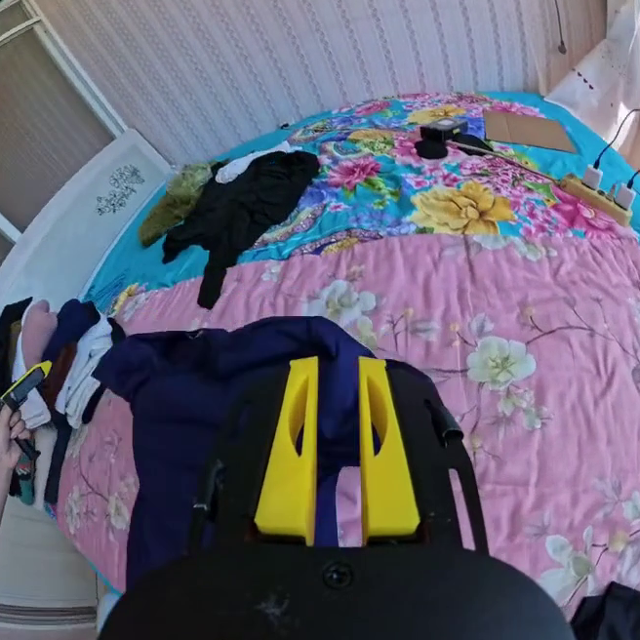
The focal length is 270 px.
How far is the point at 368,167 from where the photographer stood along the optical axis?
748 millimetres

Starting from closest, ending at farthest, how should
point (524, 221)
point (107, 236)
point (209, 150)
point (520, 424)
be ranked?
point (520, 424)
point (524, 221)
point (107, 236)
point (209, 150)

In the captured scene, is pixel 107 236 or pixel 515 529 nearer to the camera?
pixel 515 529

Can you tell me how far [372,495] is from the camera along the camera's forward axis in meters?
0.058

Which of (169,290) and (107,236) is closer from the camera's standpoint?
(169,290)

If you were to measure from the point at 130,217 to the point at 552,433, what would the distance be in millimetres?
1996

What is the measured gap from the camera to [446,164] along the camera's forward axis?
0.643 metres

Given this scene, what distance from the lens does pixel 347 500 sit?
31.1 cm

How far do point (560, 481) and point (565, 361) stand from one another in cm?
17.3

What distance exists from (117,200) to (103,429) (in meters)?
1.392

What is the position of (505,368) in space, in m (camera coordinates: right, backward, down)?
(0.263, -0.327, 0.061)

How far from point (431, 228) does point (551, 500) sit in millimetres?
519

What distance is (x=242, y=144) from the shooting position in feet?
4.815

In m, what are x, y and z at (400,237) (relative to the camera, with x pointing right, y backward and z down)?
(0.162, -0.537, -0.172)

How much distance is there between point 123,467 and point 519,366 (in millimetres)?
814

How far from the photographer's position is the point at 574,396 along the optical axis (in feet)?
0.871

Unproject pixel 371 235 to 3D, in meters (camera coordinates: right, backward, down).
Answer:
(0.108, -0.574, -0.184)

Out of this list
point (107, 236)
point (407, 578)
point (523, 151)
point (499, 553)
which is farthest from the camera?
point (107, 236)

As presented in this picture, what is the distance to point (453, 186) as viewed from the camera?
584 mm

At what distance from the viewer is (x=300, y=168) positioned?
0.822m

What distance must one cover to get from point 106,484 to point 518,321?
0.933 m

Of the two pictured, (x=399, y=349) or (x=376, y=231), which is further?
(x=376, y=231)

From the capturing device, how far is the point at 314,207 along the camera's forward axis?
2.407 ft
